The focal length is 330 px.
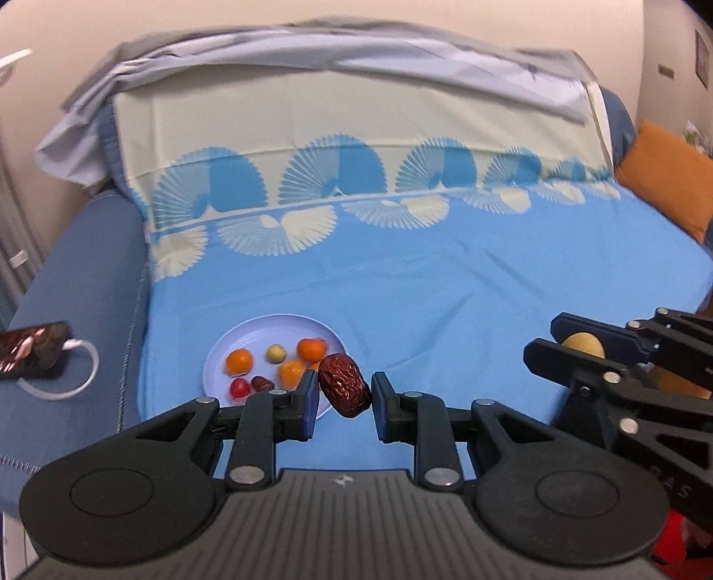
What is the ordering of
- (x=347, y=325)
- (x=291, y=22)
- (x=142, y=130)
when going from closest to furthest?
(x=347, y=325) → (x=142, y=130) → (x=291, y=22)

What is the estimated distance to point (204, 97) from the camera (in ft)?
1.88

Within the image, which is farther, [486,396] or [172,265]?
[172,265]

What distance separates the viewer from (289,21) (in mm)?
621

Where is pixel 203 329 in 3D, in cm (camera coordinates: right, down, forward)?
(-23.3, 5.2, 50.0)

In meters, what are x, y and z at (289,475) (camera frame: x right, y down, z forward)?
(-0.012, 0.036, 0.060)

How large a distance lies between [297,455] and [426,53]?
0.90 m

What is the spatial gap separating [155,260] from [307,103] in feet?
1.60

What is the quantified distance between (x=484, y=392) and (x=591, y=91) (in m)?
1.30

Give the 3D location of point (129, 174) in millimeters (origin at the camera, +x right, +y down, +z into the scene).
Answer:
(-484, -276, 585)

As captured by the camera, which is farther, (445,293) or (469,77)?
(469,77)

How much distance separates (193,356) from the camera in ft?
1.50

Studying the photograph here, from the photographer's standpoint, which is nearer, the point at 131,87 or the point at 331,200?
the point at 131,87

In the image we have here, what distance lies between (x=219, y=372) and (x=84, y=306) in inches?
8.47

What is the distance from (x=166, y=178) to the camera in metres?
0.61

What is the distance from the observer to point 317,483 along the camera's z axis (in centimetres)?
5.9

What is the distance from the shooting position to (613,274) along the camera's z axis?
59.1cm

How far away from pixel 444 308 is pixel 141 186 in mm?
676

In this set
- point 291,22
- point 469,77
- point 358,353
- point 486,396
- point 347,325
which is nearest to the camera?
point 486,396

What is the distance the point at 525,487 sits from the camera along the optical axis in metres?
0.05

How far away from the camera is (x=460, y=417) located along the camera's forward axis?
0.09 metres

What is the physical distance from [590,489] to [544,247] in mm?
765

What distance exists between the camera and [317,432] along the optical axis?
0.37 m
